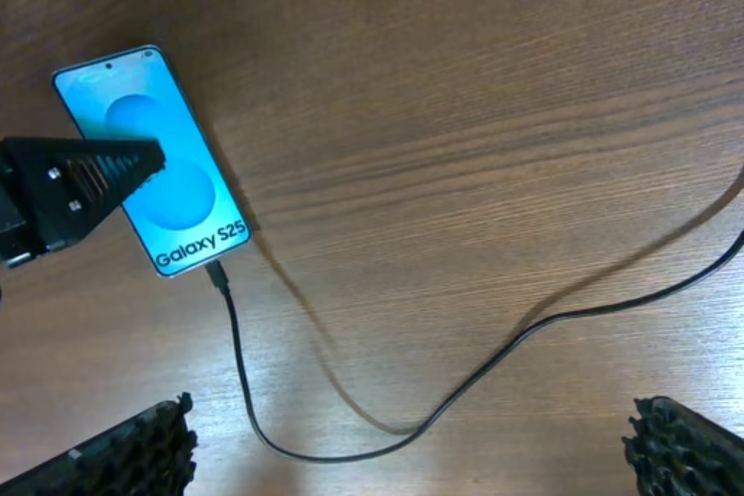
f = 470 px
What lateral offset separates the phone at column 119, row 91 from the gripper's fingertips?
A: right by 0.201 m
B: left by 0.201 m
Answer: B
What distance along the pointing axis separates the jaws from the phone?
A: 0.259 m
B: 0.393 m
Answer: A
Work out whether, in its camera frame, the gripper shifts up or down to point straight at the phone.
A: down
B: up
Answer: B
